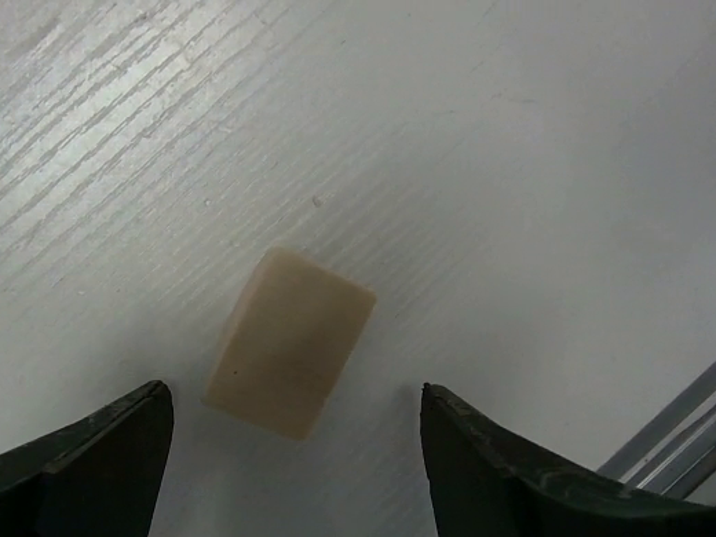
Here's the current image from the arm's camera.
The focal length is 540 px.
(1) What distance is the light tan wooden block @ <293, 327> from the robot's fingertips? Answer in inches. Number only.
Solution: 0.8
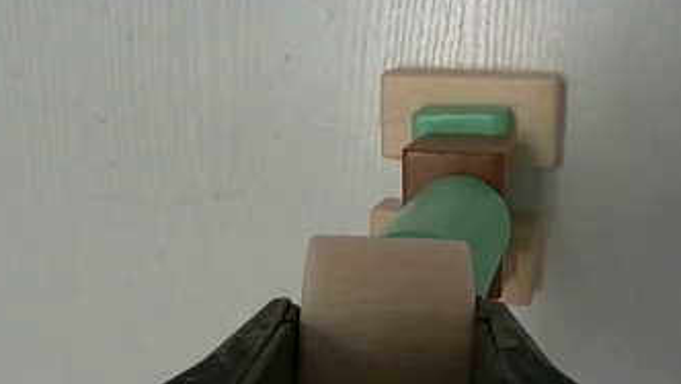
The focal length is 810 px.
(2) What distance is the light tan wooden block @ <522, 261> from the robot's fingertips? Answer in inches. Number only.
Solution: 5.5
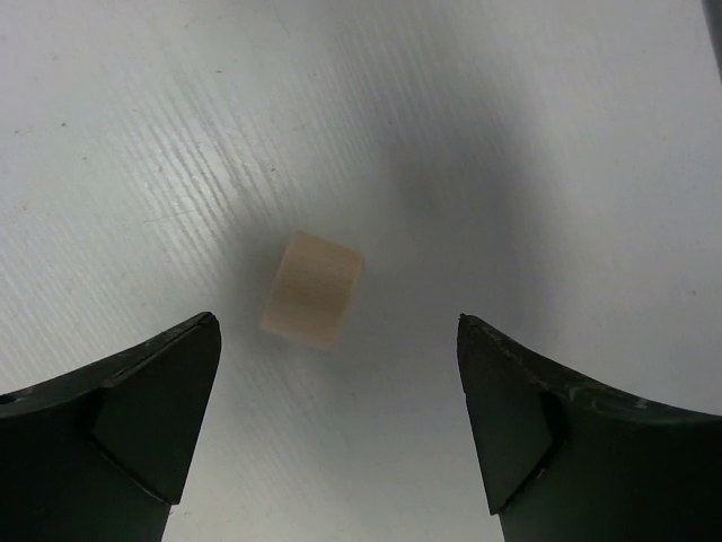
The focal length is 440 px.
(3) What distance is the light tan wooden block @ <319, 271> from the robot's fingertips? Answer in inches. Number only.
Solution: 1.1
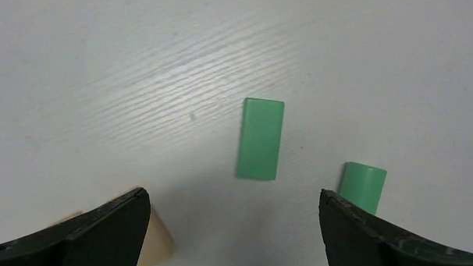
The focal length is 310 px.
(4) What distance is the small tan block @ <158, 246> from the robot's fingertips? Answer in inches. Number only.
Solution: 4.4
